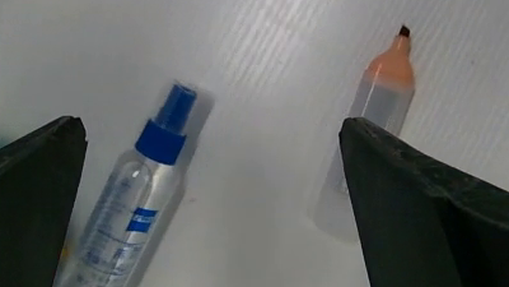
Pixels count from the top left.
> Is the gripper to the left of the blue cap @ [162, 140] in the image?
No
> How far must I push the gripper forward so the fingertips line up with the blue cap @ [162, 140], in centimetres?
Still 5 centimetres.
